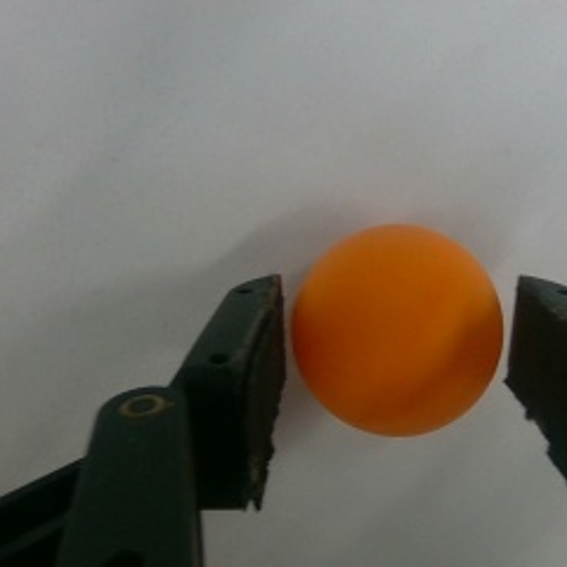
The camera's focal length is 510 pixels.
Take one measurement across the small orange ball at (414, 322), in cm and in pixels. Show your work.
Physical size ≈ 3.6 cm
Edge pixels: (303, 378), (491, 284)
Size in pixels = √((491 - 303)² + (378 - 284)²) = 210 px
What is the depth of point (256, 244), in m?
0.124
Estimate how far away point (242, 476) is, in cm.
7.2
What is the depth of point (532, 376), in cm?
8.8
